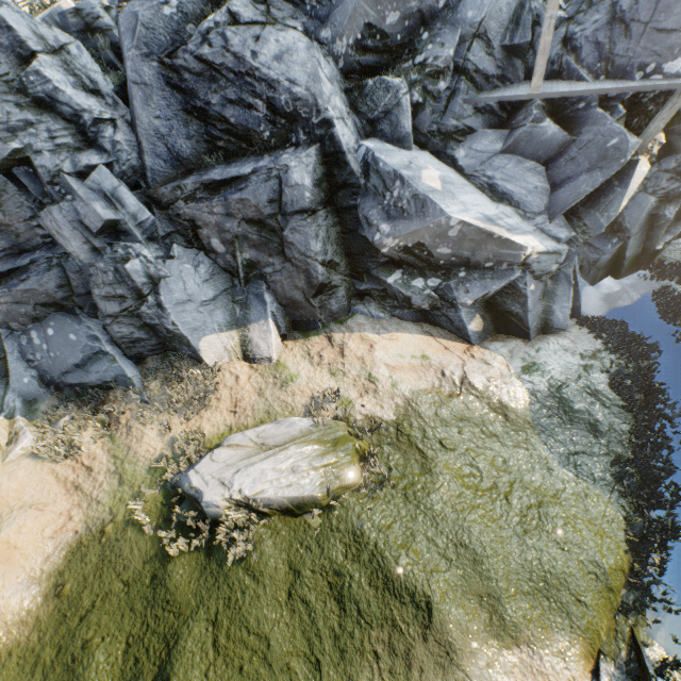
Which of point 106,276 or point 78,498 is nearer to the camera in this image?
point 78,498

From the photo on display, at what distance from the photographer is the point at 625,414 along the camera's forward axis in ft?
29.5

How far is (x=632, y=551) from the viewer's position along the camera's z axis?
6.96 metres

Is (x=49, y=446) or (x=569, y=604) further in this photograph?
(x=49, y=446)

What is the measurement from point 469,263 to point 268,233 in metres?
5.77

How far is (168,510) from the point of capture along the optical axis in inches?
287

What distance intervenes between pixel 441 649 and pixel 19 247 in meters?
12.5

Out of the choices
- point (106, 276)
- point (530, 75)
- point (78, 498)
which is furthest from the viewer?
point (530, 75)

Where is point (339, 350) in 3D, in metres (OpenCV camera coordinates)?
(-0.02, 0.29, 9.70)

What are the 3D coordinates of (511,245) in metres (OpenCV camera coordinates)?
(4.67, -2.60, 9.31)

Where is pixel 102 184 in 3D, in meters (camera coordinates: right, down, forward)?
(-5.66, -3.71, 8.10)

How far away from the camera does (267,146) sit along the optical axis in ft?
28.6

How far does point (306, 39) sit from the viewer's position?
8.20m

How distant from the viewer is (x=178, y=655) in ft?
18.5

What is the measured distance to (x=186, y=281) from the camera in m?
9.19

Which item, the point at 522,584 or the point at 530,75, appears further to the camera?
the point at 530,75

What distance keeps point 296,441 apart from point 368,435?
1717 millimetres

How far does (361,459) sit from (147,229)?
26.0 feet

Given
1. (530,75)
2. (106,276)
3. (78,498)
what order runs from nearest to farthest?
(78,498) < (106,276) < (530,75)

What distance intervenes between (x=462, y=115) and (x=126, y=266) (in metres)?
10.2

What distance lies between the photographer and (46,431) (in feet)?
27.3

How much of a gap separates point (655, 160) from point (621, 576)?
512 inches

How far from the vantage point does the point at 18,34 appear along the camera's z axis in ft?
24.2
